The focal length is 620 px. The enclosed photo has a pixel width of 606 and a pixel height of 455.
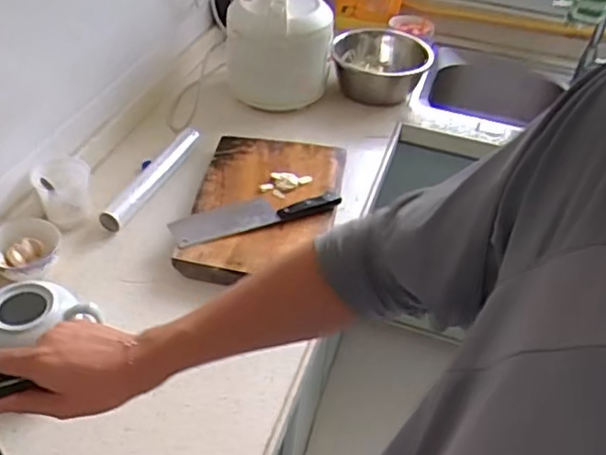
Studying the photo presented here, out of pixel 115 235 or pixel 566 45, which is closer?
pixel 115 235

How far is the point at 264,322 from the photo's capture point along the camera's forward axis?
508mm

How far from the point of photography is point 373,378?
151.2 centimetres

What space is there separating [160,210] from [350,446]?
75.7 cm

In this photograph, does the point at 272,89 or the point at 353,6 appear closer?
the point at 272,89

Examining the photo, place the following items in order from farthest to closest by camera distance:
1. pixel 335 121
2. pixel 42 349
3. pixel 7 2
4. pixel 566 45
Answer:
pixel 566 45 > pixel 335 121 > pixel 7 2 > pixel 42 349

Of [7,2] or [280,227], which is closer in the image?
[280,227]

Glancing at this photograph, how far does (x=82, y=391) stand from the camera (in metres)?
0.49

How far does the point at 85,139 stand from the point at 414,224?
0.98 meters

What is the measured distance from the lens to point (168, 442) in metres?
0.80

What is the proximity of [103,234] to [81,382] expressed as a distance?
0.63 meters

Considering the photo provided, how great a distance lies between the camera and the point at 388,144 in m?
1.45

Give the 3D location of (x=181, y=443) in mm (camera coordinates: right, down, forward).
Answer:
(-158, 281, 795)

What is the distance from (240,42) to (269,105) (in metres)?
0.15

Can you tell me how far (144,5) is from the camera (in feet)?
4.49

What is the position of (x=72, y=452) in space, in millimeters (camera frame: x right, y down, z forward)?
(-291, 284, 765)

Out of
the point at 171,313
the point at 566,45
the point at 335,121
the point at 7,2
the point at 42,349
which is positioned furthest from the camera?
the point at 566,45

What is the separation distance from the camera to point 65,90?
1459 mm

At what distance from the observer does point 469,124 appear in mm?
1491

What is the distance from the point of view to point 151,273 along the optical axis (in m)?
1.02

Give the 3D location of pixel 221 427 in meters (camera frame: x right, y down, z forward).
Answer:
(-0.109, 0.267, 0.822)

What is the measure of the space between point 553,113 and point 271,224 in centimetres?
78.1

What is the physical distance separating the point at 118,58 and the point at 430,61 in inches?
30.10
